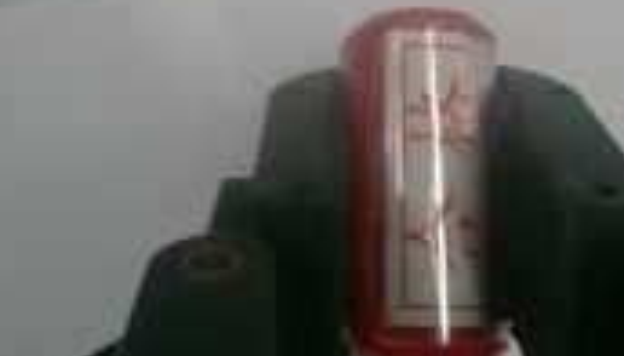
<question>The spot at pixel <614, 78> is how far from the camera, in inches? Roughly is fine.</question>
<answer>approximately 5 in</answer>
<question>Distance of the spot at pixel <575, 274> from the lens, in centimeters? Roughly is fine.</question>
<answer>approximately 7 cm</answer>
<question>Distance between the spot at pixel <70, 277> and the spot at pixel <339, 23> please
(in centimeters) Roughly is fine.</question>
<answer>approximately 6 cm</answer>
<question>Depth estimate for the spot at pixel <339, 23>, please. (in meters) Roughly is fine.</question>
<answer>approximately 0.14 m</answer>
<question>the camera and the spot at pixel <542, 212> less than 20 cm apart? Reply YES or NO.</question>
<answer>YES</answer>
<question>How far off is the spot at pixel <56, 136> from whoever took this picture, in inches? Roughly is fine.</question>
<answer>approximately 5 in</answer>
